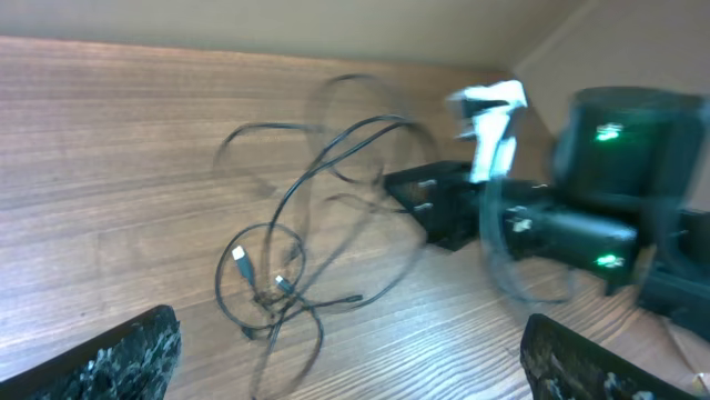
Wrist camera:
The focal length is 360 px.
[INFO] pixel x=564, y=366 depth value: 0.078 metres.
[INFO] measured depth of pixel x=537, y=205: 0.255 metres.
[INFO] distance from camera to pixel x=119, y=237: 0.401 metres.
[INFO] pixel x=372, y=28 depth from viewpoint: 0.672 metres.
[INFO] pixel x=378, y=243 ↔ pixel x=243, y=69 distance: 0.354 metres.
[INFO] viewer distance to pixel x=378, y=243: 0.543 metres.
